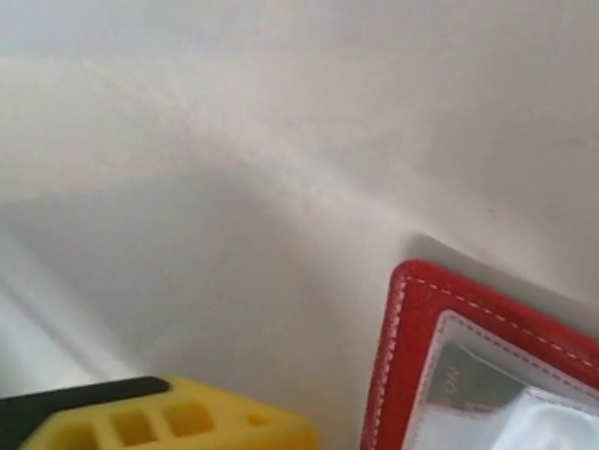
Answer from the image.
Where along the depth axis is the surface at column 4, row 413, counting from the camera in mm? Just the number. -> 142
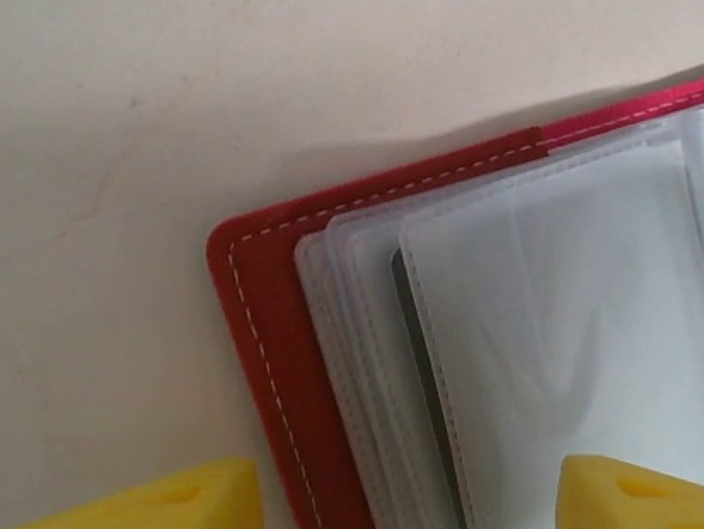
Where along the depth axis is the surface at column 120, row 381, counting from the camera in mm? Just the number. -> 103
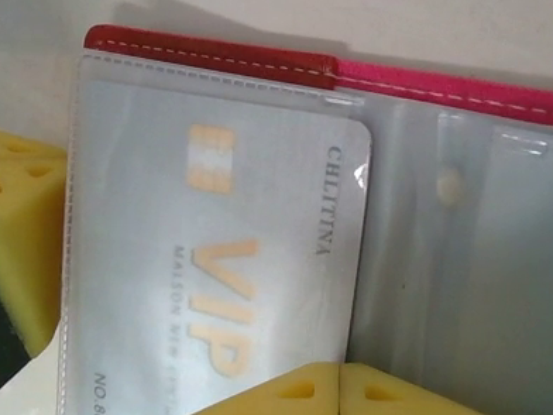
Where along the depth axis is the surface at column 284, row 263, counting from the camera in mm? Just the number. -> 94
